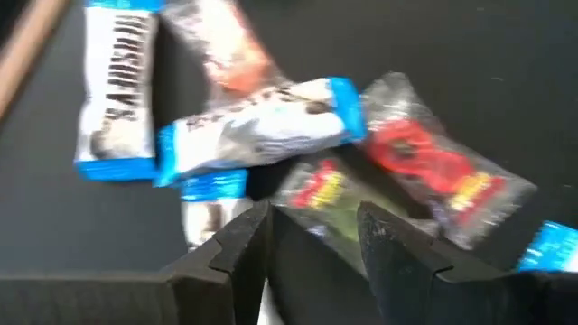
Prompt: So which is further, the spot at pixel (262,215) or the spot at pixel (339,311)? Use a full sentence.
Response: Looking at the spot at pixel (262,215) and the spot at pixel (339,311), the one further back is the spot at pixel (339,311).

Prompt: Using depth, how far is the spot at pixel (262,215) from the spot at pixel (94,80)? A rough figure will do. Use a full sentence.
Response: A straight line from the spot at pixel (262,215) to the spot at pixel (94,80) would be 0.11 m long.

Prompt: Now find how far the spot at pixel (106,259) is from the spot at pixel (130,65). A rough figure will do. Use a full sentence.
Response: distance from the spot at pixel (130,65) to the spot at pixel (106,259) is roughly 0.09 m

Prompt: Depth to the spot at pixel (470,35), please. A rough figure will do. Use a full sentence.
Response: The photo places the spot at pixel (470,35) at a depth of 0.14 m.

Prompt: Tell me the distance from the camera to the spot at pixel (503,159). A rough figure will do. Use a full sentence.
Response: Seen from the camera, the spot at pixel (503,159) lies at a depth of 0.13 m.

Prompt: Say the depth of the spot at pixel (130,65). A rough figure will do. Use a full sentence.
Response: The spot at pixel (130,65) has a depth from the camera of 0.13 m.

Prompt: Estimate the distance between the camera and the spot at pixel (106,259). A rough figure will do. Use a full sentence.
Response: From the viewpoint of this photo, the spot at pixel (106,259) is 0.14 m away.

